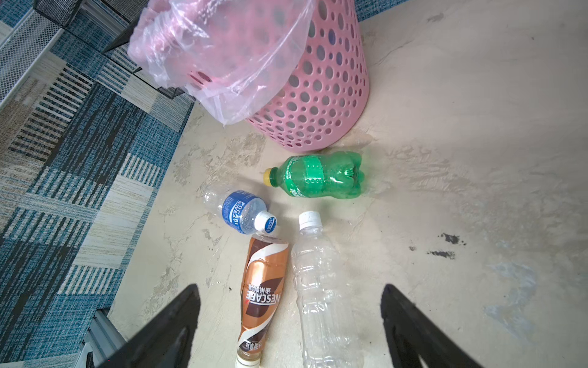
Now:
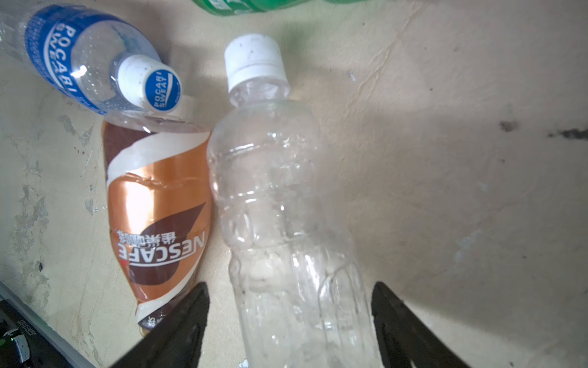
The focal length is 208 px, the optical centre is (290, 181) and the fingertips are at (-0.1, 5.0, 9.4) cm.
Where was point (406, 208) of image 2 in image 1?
[376, 285]
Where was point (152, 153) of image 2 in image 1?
[269, 251]
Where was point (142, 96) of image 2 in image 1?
[263, 227]
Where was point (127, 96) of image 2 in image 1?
[256, 227]
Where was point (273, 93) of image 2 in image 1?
[316, 230]
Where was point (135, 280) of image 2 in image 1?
[248, 313]
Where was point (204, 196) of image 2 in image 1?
[283, 273]
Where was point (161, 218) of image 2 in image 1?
[267, 279]
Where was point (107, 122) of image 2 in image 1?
[254, 238]
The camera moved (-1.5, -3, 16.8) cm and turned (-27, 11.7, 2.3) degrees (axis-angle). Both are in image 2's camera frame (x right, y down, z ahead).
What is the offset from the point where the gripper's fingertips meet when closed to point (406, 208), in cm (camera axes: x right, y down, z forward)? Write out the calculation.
Match in image 1: (376, 285)
Lens distortion: small
Corrected for the turn = (376, 285) rotated by (27, -11.7, -2.3) degrees = (325, 175)
Disparity in x = 325 − 406 = -81 px
Pixels from centre = 325 − 290 = 35 px
Depth = (focal length × move right − pixels from centre × move ahead) ÷ disparity = (208 × (-1.5) − 35 × 16.8) ÷ (-81) = (-312 − 588) ÷ (-81) = -900 ÷ (-81) = 11.1 cm
Right of the camera = (x − centre x) × depth ÷ focal length = (406 − 290) × 11.1 ÷ 208 = 6.2 cm
Down from the camera = (y − centre y) × depth ÷ focal length = (208 − 181) × 11.1 ÷ 208 = 1.4 cm
Offset = (right, down, depth) − fingertips = (6.2, 1.4, 11.1) − (-0.1, 5.0, 9.4) = (6.3, -3.6, 1.7) cm
Between the fingers? no
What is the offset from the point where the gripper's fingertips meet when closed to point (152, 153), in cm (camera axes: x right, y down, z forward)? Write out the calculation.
Match in image 1: (269, 251)
Lens distortion: small
Corrected for the turn = (269, 251) rotated by (27, -11.7, -2.3) degrees = (227, 152)
Disparity in x = 227 − 152 = 75 px
Pixels from centre = 227 − 290 = -63 px
Depth = (focal length × move right − pixels from centre × move ahead) ÷ disparity = (208 × (-1.5) − (-63) × 16.8) ÷ 75 = (-312 − (-1058.4)) ÷ 75 = 746.4 ÷ 75 = 10.0 cm
Right of the camera = (x − centre x) × depth ÷ focal length = (152 − 290) × 10.0 ÷ 208 = -6.6 cm
Down from the camera = (y − centre y) × depth ÷ focal length = (153 − 181) × 10.0 ÷ 208 = -1.3 cm
Offset = (right, down, depth) − fingertips = (-6.6, -1.3, 10.0) − (-0.1, 5.0, 9.4) = (-6.5, -6.3, 0.6) cm
Between the fingers? no
